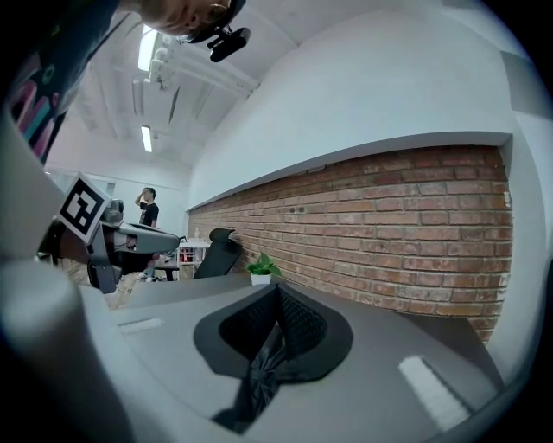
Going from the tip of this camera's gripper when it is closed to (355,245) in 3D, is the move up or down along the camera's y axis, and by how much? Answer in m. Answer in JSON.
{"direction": "down", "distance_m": 0.069}

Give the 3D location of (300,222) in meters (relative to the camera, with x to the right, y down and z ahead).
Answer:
(0.131, 0.029, 0.751)

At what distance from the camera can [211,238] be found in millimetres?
1200

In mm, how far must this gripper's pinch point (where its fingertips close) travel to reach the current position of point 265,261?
529

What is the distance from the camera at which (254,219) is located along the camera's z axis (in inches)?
42.44

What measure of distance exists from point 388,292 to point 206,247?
1861mm

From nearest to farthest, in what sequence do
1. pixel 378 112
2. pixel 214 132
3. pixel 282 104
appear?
1. pixel 378 112
2. pixel 282 104
3. pixel 214 132

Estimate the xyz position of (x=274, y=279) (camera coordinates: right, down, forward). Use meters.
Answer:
(-0.022, 0.378, 0.758)

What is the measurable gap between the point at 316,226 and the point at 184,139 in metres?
3.79

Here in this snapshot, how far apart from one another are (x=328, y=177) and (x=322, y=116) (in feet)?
1.06

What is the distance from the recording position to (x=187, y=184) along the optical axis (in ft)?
12.39

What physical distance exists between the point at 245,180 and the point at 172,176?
4147 millimetres

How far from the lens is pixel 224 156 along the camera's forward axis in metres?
1.49

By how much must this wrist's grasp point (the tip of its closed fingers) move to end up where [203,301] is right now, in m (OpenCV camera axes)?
(-0.286, 0.276, 0.312)

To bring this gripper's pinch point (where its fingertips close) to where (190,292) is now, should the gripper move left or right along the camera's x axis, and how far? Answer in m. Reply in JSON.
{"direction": "left", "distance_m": 0.380}

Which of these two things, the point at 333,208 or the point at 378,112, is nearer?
the point at 378,112

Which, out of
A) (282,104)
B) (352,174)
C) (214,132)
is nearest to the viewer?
(352,174)

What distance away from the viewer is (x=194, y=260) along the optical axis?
1.51 meters

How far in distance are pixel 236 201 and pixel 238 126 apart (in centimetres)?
91.3

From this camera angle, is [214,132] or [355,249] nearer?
[355,249]

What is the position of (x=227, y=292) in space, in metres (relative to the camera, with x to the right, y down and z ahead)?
(-0.230, 0.343, 0.525)

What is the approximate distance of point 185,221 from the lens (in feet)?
12.07

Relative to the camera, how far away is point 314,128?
1.886 feet

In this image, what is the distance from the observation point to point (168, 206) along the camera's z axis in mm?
3359

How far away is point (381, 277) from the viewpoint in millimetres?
422

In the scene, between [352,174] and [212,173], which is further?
[212,173]

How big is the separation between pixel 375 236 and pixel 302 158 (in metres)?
0.49
